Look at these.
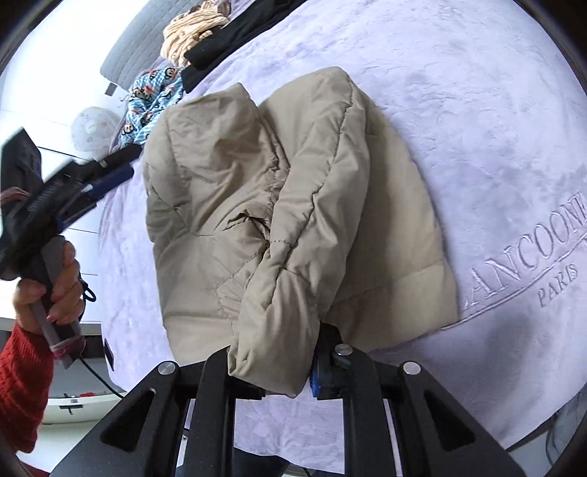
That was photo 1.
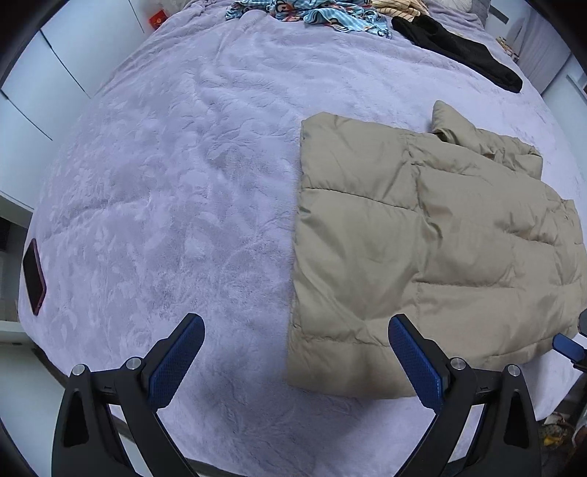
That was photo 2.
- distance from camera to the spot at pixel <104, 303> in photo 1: 64.8 cm
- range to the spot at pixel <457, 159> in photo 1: 14.8 cm
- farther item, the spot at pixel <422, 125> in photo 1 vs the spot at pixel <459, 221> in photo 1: the spot at pixel <422, 125> in photo 1
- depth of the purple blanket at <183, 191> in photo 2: 25.3 cm
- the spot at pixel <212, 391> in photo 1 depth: 5.8 cm
